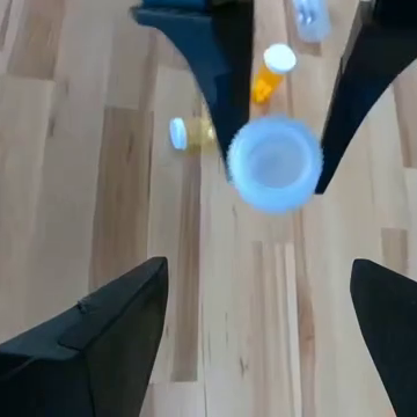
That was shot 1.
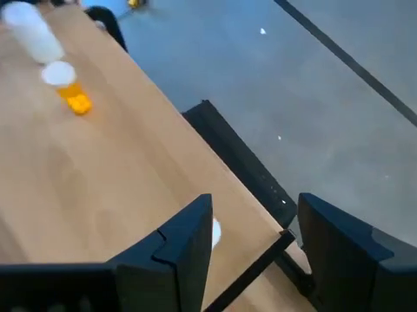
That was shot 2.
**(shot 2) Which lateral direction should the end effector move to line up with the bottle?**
left

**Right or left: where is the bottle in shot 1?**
right

